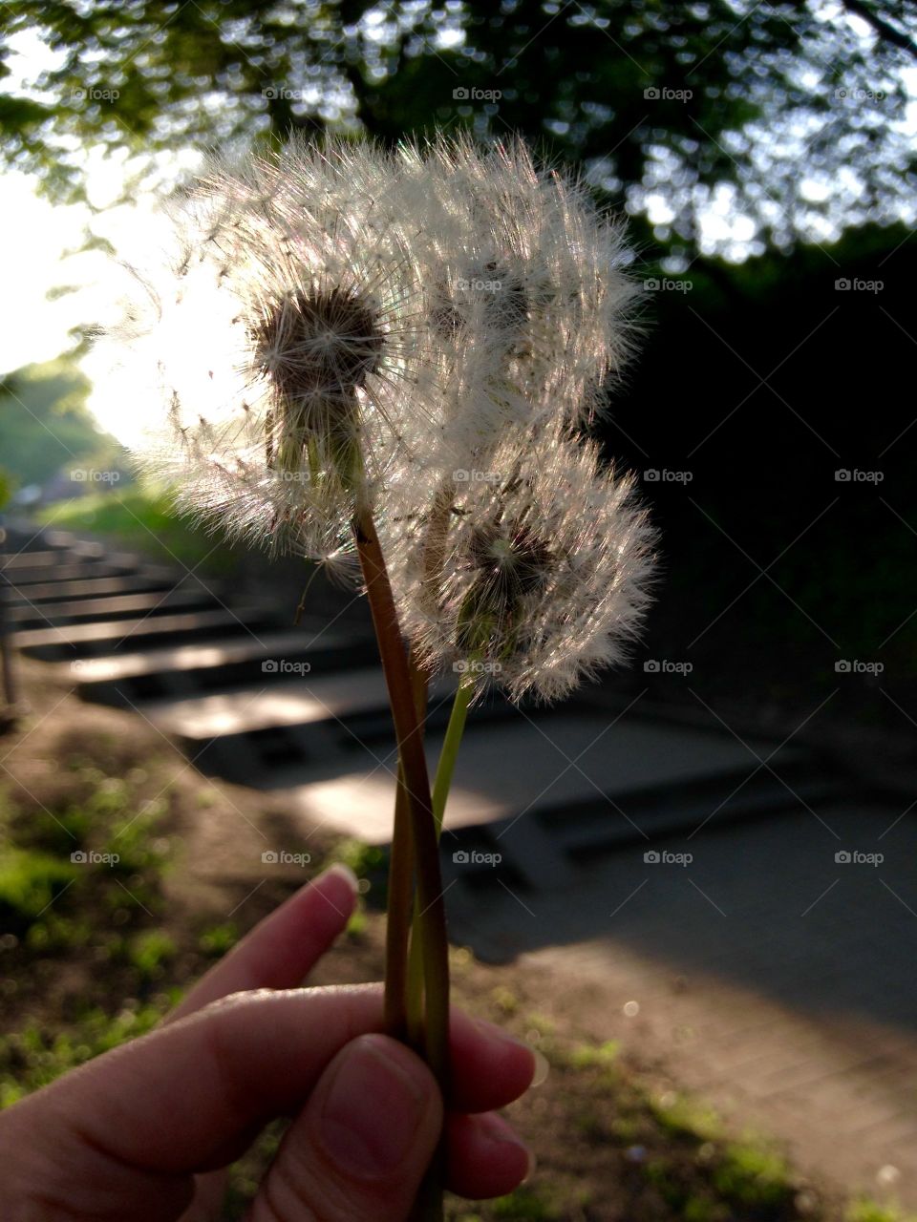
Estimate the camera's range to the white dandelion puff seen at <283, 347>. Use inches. Maybe 6.0 in.
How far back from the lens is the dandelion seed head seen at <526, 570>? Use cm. 16.3 cm, roughly.
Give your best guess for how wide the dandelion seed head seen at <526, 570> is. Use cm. My estimate is 3.5 cm.
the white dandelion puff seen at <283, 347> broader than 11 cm no
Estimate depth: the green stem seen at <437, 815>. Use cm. It's 17.0 cm away.
